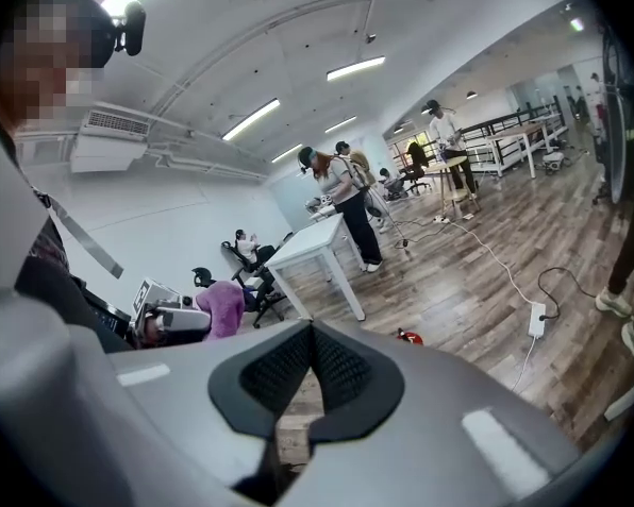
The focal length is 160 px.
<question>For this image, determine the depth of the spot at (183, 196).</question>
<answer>2.4 metres</answer>
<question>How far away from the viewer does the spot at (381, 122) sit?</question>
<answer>4.4 metres</answer>
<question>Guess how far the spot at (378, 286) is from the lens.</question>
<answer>1.5 metres</answer>
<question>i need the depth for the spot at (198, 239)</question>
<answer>2.5 metres</answer>
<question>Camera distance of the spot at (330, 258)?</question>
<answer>1.1 metres</answer>
